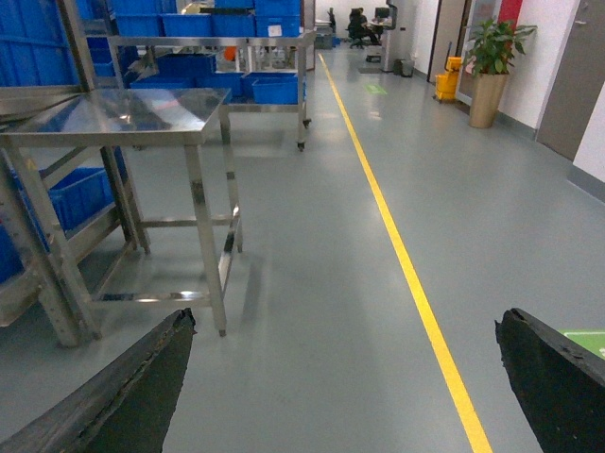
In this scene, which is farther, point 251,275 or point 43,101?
point 251,275

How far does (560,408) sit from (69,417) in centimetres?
9.5

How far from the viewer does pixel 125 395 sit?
0.228 ft

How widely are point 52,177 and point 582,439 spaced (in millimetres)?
1361

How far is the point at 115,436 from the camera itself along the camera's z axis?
0.07 meters

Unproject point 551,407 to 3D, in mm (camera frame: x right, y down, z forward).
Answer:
(52, 37, 81)

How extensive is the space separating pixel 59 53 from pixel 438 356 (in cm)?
178.7

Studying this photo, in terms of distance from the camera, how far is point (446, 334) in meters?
1.44

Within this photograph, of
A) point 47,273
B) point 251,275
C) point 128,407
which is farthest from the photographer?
point 251,275

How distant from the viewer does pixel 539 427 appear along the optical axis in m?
0.09

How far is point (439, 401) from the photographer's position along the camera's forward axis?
3.913ft

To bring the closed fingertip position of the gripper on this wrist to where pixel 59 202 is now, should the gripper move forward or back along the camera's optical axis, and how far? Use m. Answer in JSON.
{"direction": "forward", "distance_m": 1.356}

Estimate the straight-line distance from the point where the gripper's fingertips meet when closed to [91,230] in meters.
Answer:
1.73

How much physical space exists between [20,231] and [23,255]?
84mm

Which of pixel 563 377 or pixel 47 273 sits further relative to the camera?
pixel 47 273

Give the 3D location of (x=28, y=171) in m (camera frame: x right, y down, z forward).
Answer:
(-0.775, -0.177, 1.046)

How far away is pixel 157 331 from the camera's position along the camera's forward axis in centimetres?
8.8

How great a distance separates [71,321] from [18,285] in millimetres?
237

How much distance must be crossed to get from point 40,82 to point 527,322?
167.5 cm

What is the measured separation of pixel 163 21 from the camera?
2.85m

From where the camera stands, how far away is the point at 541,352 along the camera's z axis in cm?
8.4

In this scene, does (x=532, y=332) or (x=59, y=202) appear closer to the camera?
(x=532, y=332)

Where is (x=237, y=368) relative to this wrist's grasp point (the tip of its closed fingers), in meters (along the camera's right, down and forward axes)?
(-0.252, 0.436, 1.197)

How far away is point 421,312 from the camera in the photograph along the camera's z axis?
1.54 meters

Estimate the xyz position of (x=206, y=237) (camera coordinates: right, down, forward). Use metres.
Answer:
(-0.318, 0.008, 1.180)

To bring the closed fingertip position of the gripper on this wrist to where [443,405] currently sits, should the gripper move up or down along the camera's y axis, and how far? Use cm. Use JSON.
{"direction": "down", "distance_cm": 51.1}

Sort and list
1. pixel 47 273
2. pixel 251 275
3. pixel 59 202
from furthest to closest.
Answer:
1. pixel 251 275
2. pixel 59 202
3. pixel 47 273
